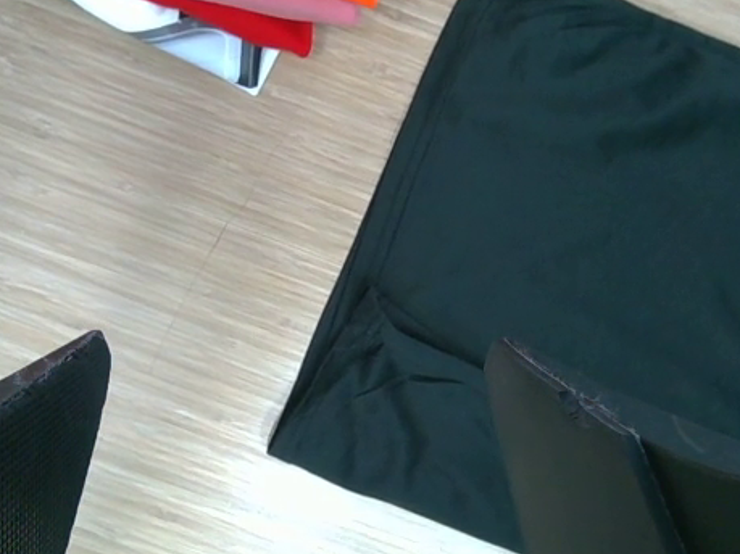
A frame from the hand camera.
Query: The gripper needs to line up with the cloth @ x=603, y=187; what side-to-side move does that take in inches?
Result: right by 7.1 inches
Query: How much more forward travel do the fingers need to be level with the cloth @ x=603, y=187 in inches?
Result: 8.0 inches
